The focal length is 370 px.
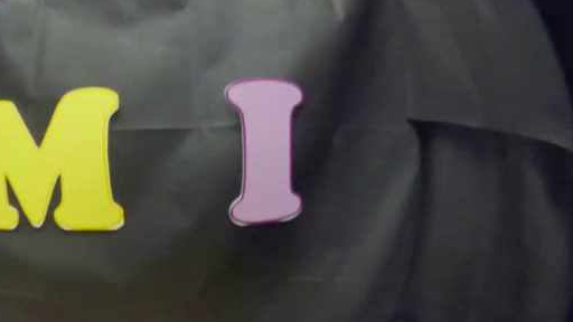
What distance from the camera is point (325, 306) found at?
0.822 m

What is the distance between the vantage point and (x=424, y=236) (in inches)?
37.15

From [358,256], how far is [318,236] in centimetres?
12.9

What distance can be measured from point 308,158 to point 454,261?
48.8 cm

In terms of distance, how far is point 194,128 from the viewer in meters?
0.729

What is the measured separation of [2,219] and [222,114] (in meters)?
0.536

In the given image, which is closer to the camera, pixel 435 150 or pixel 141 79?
pixel 141 79

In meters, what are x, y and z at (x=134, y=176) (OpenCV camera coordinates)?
(-0.299, 0.029, 0.689)

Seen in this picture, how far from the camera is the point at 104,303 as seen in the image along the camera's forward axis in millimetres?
650

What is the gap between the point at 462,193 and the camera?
87.6 cm

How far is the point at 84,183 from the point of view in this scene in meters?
0.653

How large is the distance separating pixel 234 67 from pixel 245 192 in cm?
30.1

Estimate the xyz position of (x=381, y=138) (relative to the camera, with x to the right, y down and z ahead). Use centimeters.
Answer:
(23.7, -7.2, 89.7)

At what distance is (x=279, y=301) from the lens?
78.5 cm

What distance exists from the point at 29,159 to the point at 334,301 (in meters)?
0.785

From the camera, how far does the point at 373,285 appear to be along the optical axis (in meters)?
0.870

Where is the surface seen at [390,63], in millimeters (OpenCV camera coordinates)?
(291, -297, 928)

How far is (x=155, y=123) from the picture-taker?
70.7cm

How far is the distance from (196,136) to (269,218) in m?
0.241

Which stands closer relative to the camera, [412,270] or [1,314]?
[1,314]

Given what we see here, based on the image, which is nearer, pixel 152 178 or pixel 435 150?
pixel 152 178
